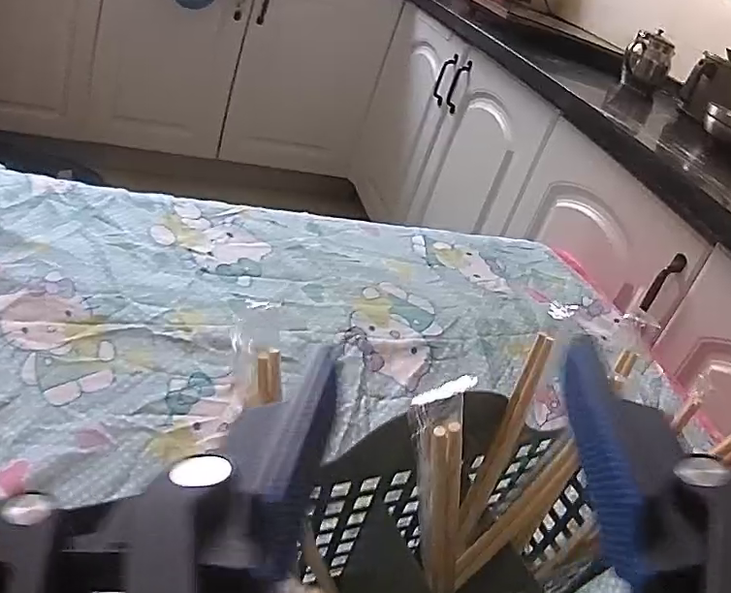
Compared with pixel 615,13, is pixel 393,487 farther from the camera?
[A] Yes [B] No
[B] No

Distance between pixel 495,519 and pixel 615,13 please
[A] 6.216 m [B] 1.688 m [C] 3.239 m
[B] 1.688 m

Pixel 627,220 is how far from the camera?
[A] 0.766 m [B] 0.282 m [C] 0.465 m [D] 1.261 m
[A] 0.766 m

